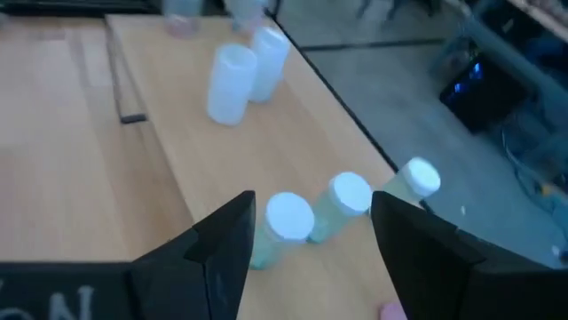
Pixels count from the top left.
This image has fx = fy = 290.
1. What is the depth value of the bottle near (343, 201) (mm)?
167 mm
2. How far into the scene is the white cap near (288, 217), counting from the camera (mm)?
147 mm
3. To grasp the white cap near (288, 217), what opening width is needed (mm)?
27 mm
